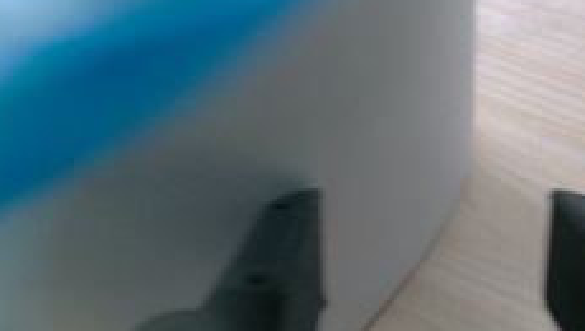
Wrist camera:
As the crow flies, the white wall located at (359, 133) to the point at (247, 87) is 3 centimeters.
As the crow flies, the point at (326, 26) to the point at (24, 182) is 5 centimeters.
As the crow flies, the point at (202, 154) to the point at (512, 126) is 14 centimeters.
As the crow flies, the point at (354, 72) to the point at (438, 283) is 9 centimeters.
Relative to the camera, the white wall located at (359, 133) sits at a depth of 12 centimeters.
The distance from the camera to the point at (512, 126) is 20 centimeters.
